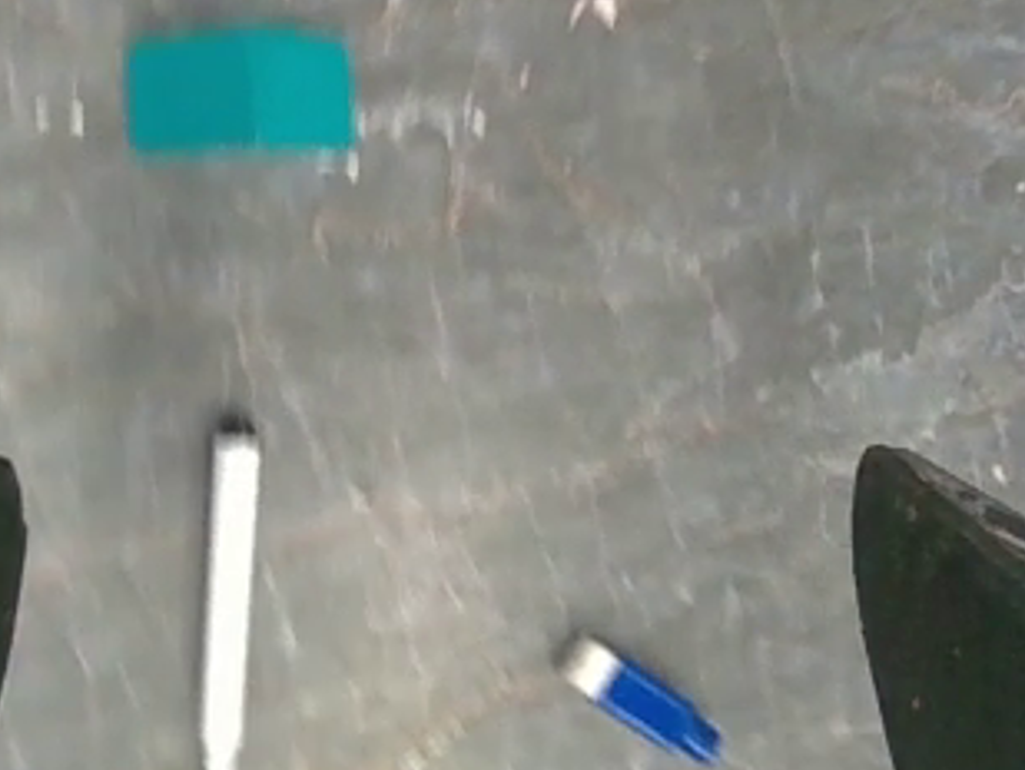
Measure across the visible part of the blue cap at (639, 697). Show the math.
Real size ≈ 4.5 cm
Edges: (566, 650), (722, 751)
Size in pixels = √((722 − 566)² + (751 − 650)²) = 186 px
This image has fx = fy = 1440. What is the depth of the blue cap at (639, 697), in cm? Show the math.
Distance = focal length × real size ÷ size in pixels = 1440 × 4.5 ÷ 186 = 34.8 cm
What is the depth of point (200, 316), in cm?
31.5
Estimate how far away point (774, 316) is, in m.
0.35
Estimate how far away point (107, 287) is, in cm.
31.0
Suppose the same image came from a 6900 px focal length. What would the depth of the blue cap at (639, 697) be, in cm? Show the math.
Distance = focal length × real size ÷ size in pixels = 6900 × 4.5 ÷ 186 = 166.9 cm
